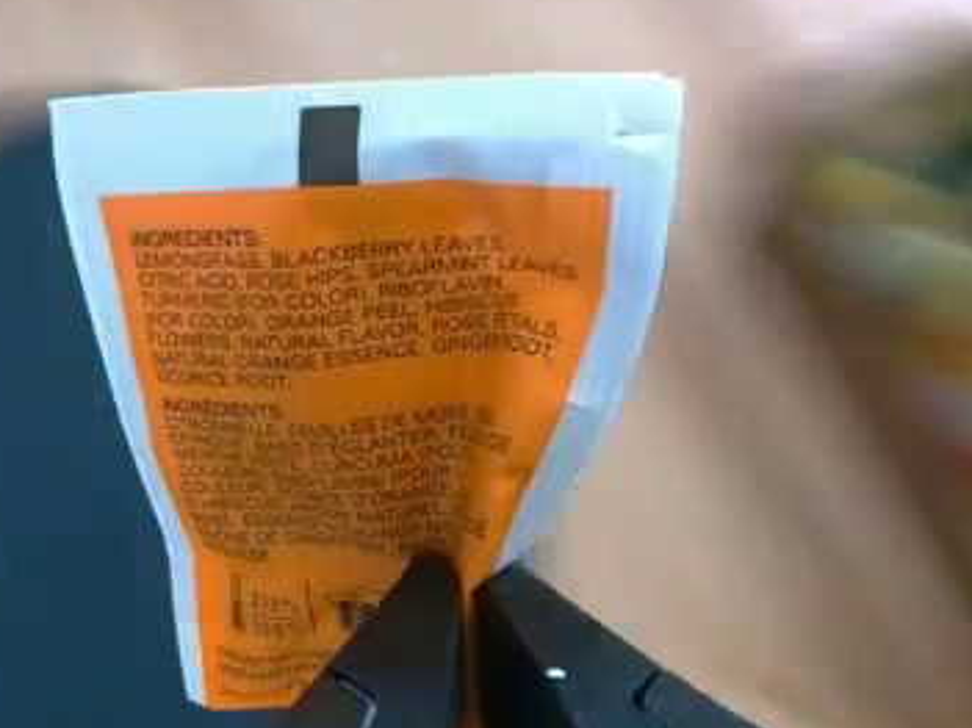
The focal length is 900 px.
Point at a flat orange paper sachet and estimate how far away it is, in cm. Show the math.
Location: (344, 399)
Opposite edges: (117, 404), (626, 380)
Span in pixels = √((626 − 117)² + (404 − 380)²) = 510 px
Physical span ≈ 5.8 cm
Distance = focal length × physical span ÷ span in pixels = 900 × 5.8 ÷ 510 = 10.2 cm
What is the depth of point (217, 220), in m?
0.093
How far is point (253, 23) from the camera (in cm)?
41.7
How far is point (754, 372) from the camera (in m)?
0.348
